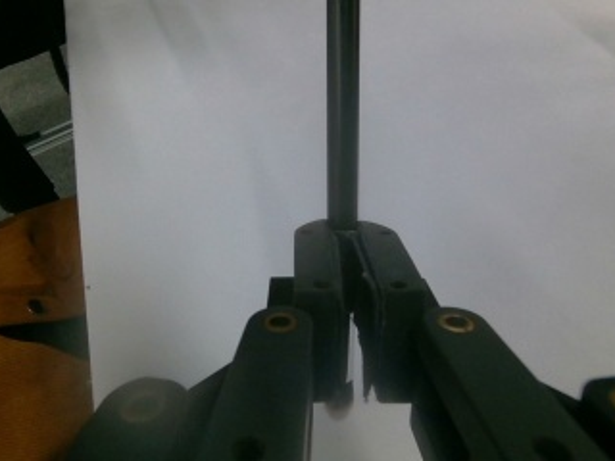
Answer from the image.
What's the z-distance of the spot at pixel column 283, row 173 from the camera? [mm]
Roughly 244 millimetres
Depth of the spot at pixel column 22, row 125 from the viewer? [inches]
Roughly 56.3 inches
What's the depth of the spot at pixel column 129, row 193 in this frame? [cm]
Roughly 25.6 centimetres
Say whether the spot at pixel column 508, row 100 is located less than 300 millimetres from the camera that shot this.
Yes
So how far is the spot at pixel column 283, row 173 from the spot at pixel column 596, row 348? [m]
Roughly 0.172 metres
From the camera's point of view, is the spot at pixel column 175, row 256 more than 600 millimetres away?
No
